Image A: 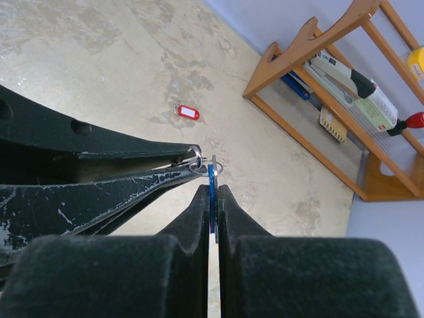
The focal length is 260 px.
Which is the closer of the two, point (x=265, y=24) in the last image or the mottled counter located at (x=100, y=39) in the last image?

The mottled counter located at (x=100, y=39) in the last image.

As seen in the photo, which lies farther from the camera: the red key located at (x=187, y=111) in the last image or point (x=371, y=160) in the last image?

Point (x=371, y=160) in the last image.

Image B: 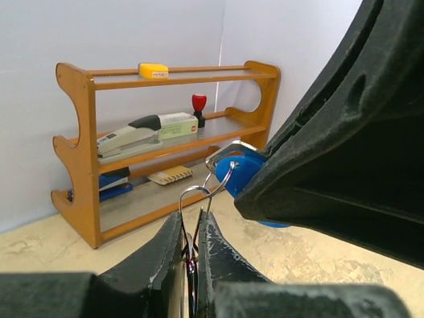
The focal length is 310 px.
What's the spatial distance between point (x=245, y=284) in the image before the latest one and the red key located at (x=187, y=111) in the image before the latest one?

Approximately 509 mm.

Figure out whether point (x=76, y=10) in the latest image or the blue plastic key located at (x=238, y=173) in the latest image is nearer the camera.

The blue plastic key located at (x=238, y=173) in the latest image.

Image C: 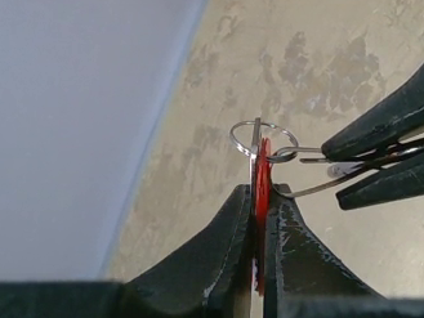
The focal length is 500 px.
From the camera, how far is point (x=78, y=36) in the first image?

Approximately 454 mm.

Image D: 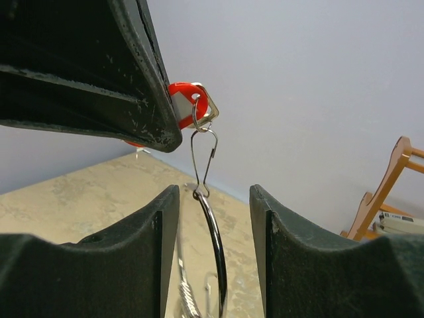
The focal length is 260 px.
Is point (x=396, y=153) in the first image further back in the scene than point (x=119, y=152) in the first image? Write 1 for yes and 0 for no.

1

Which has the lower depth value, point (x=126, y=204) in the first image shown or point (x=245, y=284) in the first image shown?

Point (x=245, y=284) in the first image shown.

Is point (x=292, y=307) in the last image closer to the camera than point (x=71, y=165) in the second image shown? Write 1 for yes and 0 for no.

1

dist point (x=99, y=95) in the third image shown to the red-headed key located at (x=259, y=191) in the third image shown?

Approximately 626 mm.

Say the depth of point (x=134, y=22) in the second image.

Approximately 660 mm.

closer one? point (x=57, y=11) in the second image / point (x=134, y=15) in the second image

Point (x=57, y=11) in the second image.

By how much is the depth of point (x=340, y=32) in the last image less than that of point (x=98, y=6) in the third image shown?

124 mm.

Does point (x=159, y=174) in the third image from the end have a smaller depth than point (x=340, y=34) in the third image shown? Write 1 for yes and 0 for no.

0

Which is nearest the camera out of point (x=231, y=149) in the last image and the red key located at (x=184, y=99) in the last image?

The red key located at (x=184, y=99) in the last image.

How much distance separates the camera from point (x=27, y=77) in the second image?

Approximately 551 mm.

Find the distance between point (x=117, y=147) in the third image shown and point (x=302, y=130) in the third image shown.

Approximately 322 mm.

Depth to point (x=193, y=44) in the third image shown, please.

Approximately 713 mm.

